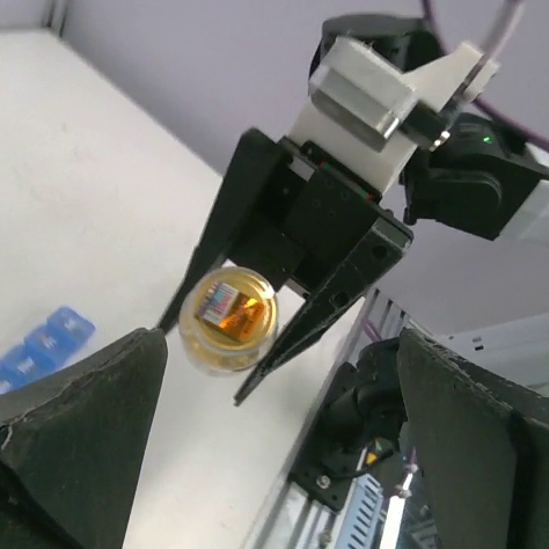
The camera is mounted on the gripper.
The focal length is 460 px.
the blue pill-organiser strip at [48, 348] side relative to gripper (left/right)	left
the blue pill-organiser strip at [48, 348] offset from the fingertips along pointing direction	13cm
